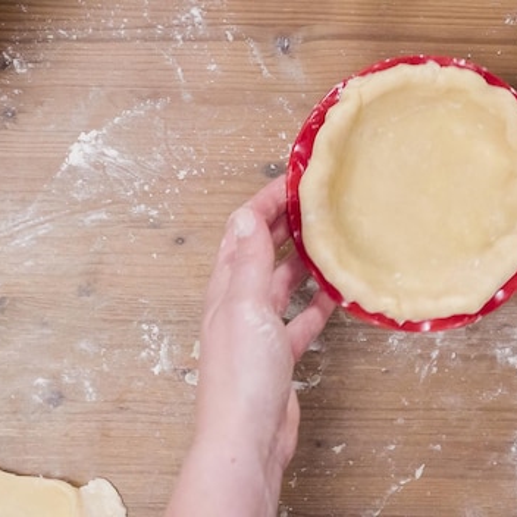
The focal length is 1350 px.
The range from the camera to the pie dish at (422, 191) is 86.2 cm.
